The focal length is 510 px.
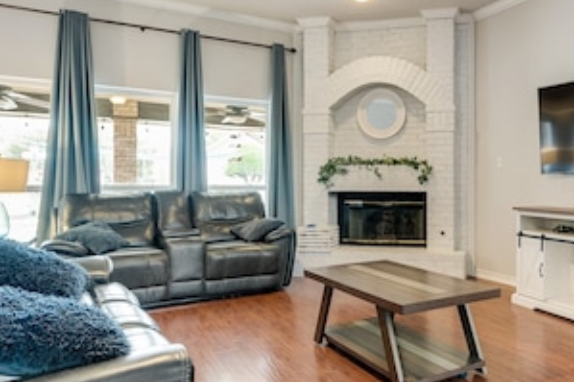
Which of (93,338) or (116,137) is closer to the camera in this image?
(93,338)

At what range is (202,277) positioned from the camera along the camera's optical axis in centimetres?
485

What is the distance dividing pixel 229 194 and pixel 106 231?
1.25 metres

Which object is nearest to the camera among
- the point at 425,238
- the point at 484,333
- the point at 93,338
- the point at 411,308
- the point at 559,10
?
the point at 93,338

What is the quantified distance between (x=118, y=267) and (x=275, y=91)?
2.61 meters

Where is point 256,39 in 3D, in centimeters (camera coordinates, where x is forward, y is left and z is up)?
(615, 29, 177)

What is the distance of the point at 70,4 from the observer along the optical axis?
18.2 feet

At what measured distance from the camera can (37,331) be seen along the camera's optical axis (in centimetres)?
148

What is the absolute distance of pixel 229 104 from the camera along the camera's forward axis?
20.4 feet

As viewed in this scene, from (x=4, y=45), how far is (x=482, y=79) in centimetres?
457

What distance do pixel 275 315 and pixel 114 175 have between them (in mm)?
2548

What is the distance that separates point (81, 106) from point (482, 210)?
410cm

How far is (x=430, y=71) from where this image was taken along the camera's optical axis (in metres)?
5.38

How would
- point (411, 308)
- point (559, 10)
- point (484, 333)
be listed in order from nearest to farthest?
point (411, 308), point (484, 333), point (559, 10)

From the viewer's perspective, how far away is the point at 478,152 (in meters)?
5.30

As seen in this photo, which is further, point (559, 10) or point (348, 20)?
point (348, 20)

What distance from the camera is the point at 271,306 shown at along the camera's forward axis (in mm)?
4559

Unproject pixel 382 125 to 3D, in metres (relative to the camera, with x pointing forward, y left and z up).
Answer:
(5.89, -1.16, 0.77)

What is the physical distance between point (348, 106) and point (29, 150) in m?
3.18

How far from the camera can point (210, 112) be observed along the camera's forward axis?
6.18 m

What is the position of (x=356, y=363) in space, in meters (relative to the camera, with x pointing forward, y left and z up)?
(3.02, -0.43, -1.01)

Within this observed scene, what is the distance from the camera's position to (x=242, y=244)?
499 centimetres

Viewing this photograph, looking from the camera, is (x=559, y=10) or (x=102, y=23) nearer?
(x=559, y=10)
